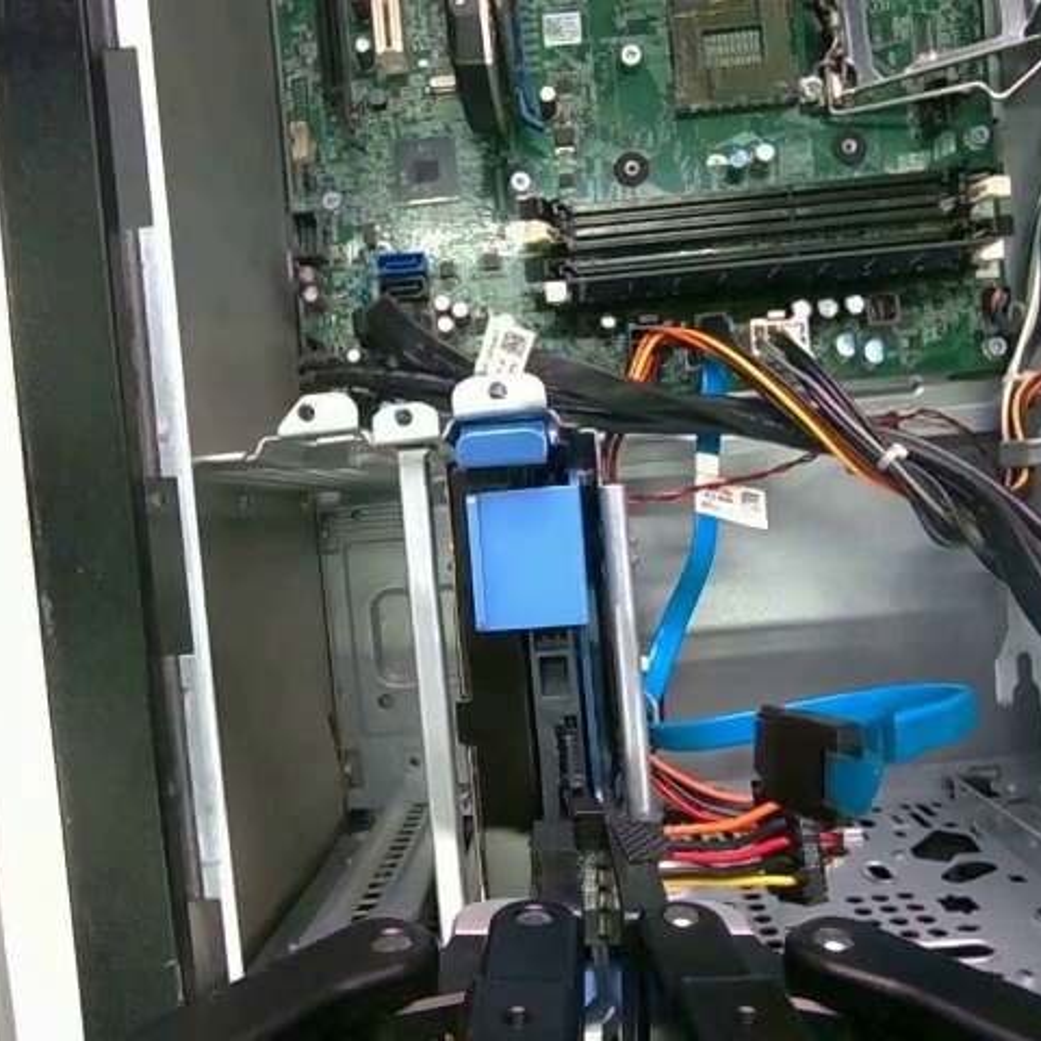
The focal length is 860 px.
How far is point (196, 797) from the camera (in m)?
0.154
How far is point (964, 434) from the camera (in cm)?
30.0
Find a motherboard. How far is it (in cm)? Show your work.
Position in the image: (577, 172)
Endpoints: (289, 189), (1007, 189)
Apparent span = 1007 − 289 = 718 px
Physical span ≈ 24.0 cm
Depth = focal length × physical span / apparent span = 860 × 24.0 / 718 = 28.7 cm
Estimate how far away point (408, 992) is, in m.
0.103
